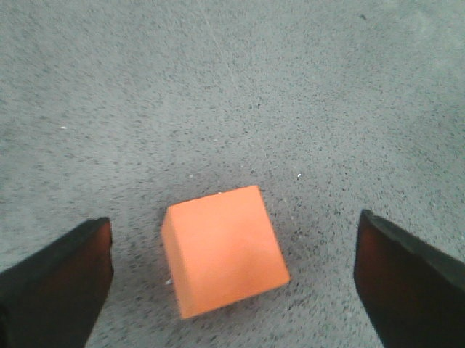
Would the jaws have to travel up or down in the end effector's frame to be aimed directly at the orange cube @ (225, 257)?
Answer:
Shift down.
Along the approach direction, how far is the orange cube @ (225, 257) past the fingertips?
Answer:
About 72 millimeters, forward only.
